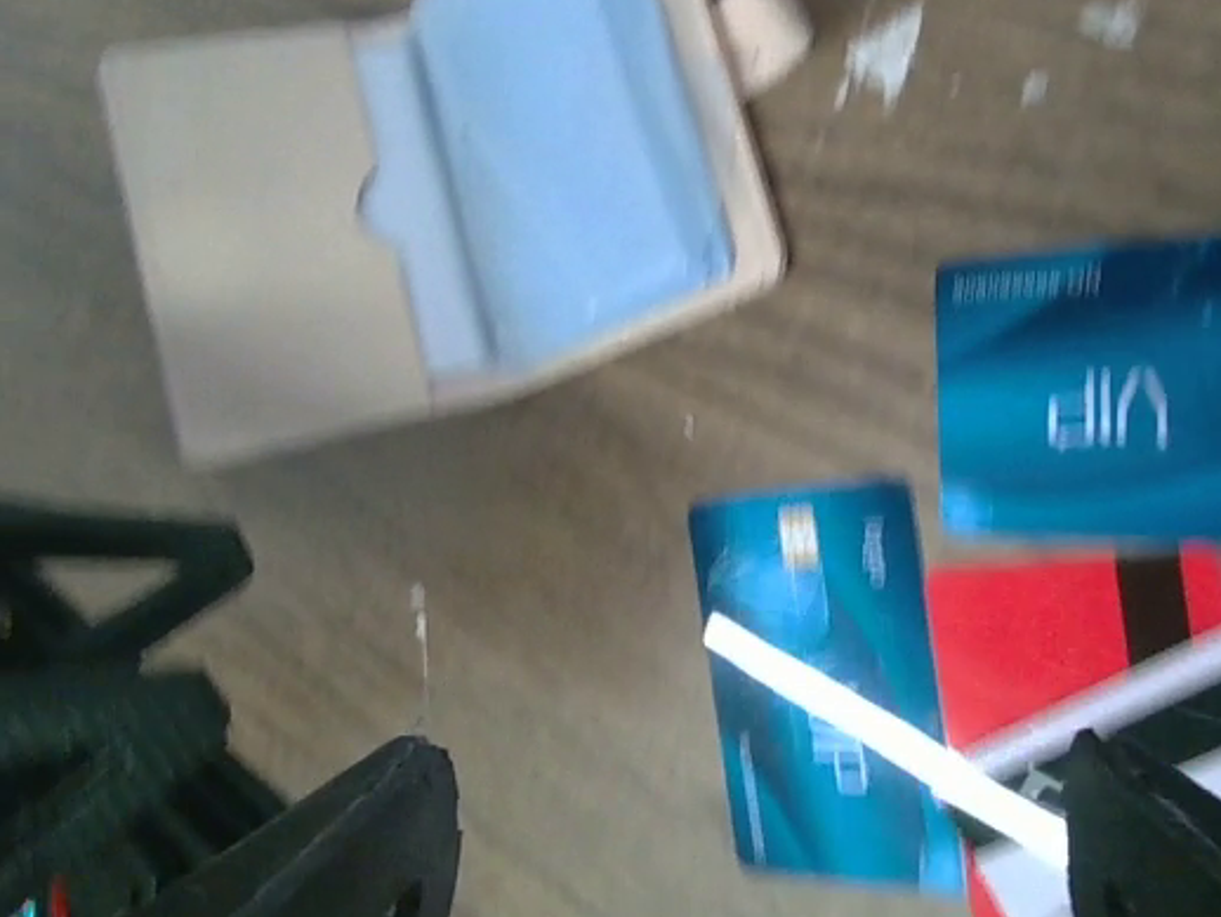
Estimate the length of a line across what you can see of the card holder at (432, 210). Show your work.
True span: about 16.4 cm
Opposite edges: (143, 285), (809, 39)
Span in the image = sqrt((809 - 143)^2 + (285 - 39)^2) = 710 px
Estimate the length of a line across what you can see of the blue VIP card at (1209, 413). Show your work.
True span: about 5.1 cm
Opposite edges: (1209, 239), (1209, 536)
Span in the image = 536 - 239 = 297 px
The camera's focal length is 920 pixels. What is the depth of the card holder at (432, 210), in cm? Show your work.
Distance from the camera = focal length * true span / span in the image = 920 * 16.4 / 710 = 21.3 cm
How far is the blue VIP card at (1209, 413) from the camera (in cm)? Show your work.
Distance from the camera = focal length * true span / span in the image = 920 * 5.1 / 297 = 15.8 cm
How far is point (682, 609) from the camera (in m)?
0.21
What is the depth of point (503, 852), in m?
0.25
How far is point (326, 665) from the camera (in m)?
0.28
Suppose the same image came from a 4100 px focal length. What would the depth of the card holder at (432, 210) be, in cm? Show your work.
Distance from the camera = focal length * true span / span in the image = 4100 * 16.4 / 710 = 94.7 cm
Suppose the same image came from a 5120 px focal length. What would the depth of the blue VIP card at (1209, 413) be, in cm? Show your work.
Distance from the camera = focal length * true span / span in the image = 5120 * 5.1 / 297 = 87.9 cm
